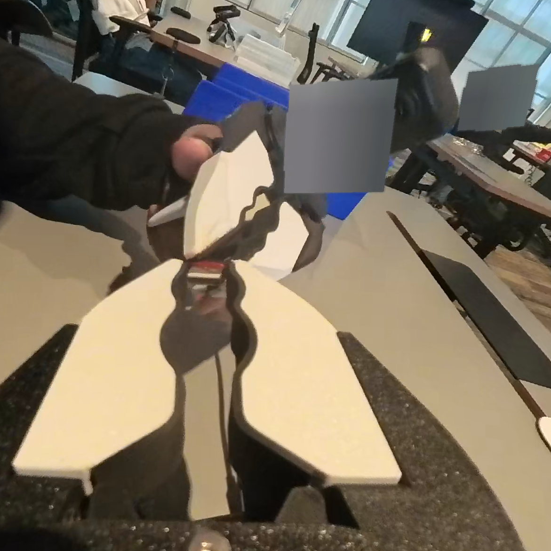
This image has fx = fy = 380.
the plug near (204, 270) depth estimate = 14 cm
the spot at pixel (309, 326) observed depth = 10 cm
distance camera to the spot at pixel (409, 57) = 21 cm
